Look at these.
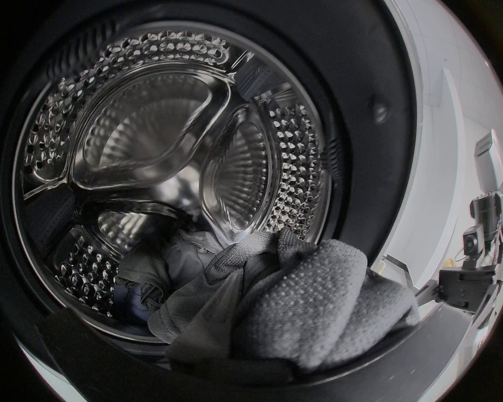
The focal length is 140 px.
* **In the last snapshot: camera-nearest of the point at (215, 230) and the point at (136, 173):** The point at (136, 173).
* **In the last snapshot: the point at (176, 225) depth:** 290mm.
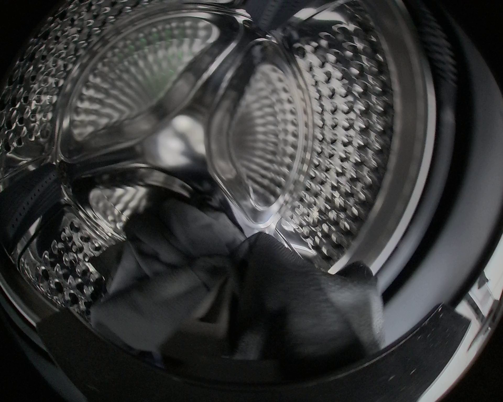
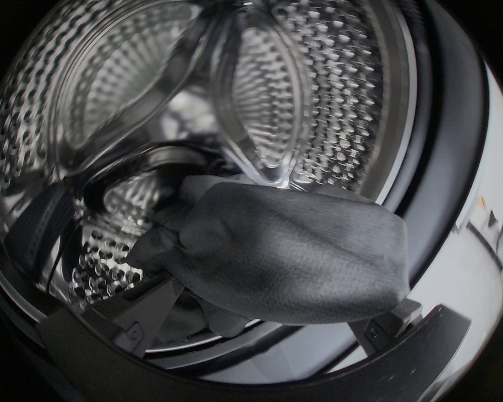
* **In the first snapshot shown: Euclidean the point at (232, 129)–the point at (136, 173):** 221mm.
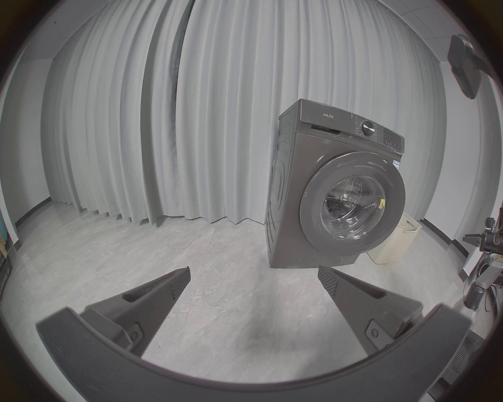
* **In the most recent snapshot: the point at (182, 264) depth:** 727mm.
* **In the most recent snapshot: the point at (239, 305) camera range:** 545mm.
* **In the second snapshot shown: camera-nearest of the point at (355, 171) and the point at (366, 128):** The point at (366, 128).
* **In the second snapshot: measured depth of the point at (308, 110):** 243mm.
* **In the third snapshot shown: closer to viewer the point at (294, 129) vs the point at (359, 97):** The point at (359, 97).
